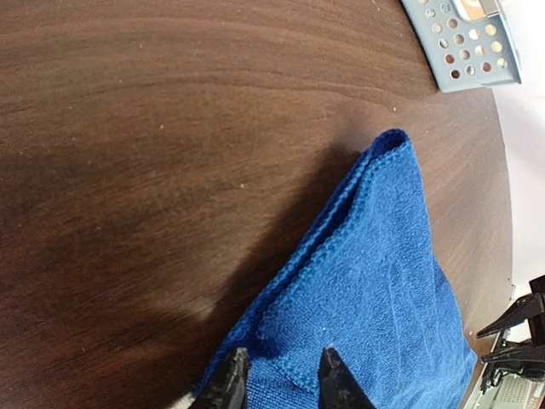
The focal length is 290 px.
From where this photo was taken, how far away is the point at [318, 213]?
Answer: 12.6 cm
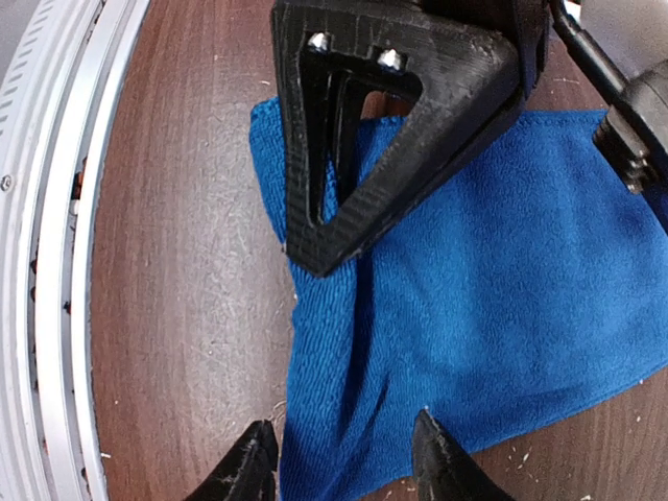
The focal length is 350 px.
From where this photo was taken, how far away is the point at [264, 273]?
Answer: 13.9 cm
